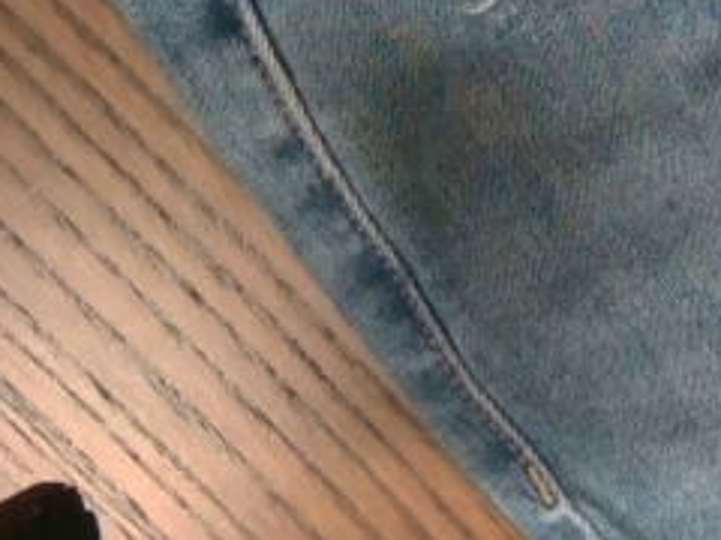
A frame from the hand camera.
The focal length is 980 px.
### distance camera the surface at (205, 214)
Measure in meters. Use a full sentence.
The surface at (205, 214) appears at a camera distance of 0.171 metres.

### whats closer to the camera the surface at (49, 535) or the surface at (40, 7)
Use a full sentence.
From the camera's viewpoint, the closer of the surface at (49, 535) and the surface at (40, 7) is the surface at (49, 535).

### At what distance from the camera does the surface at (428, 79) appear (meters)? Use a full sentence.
The camera sees the surface at (428, 79) at a depth of 0.158 metres.

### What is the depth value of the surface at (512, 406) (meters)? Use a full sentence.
The surface at (512, 406) lies at roughly 0.175 metres from the camera.

